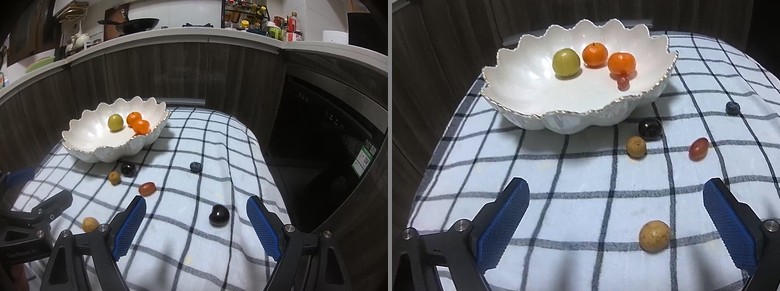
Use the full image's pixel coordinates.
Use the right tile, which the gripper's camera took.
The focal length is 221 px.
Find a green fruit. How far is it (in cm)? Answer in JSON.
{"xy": [567, 62], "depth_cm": 34.3}
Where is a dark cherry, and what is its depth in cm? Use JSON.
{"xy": [650, 128], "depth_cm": 25.0}
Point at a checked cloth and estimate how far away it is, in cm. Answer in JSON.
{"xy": [582, 196], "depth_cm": 20.8}
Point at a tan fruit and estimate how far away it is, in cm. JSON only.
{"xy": [654, 236], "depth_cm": 15.2}
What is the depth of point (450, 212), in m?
0.186
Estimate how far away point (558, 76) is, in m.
0.369
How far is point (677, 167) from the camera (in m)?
0.227
